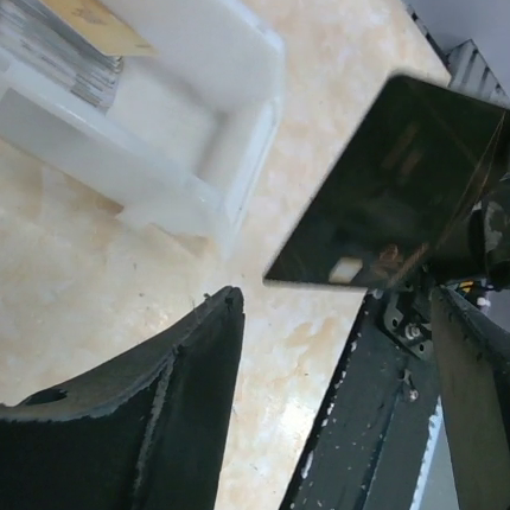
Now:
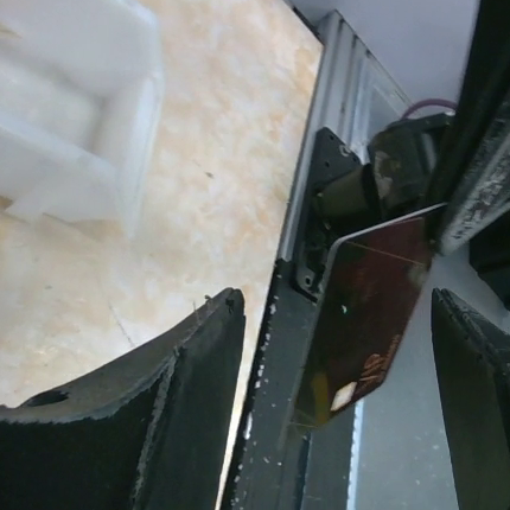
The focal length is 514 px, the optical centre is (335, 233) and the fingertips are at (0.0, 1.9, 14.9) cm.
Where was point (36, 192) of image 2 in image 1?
[144, 203]
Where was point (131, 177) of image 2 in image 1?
[234, 199]
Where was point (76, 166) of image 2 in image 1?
[182, 187]
